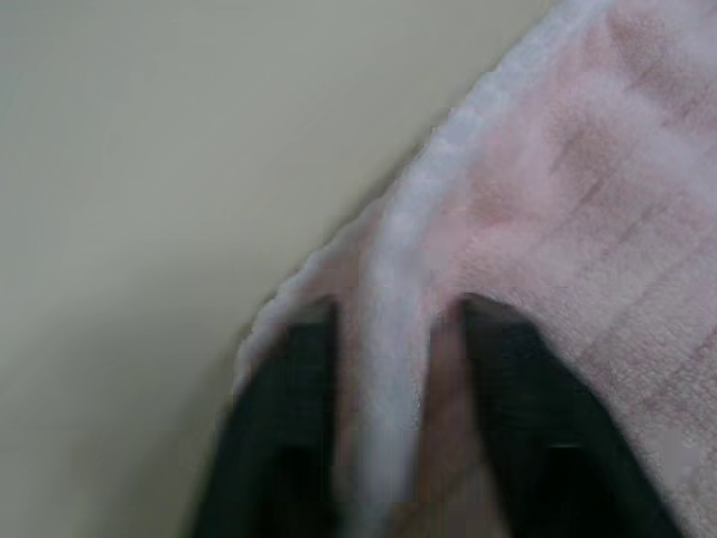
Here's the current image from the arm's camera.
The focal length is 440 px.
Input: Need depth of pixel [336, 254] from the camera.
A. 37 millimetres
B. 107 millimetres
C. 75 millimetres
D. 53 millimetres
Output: B.
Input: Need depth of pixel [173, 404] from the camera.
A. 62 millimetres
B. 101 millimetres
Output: B.
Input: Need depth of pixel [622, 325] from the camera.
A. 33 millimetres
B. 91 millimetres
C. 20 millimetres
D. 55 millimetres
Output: B.
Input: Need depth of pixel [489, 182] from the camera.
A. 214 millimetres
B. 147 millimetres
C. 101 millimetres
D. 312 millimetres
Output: C.
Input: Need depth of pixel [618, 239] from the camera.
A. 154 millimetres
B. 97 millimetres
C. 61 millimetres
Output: B.
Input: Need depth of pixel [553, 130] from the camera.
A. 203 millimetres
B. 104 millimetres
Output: B.
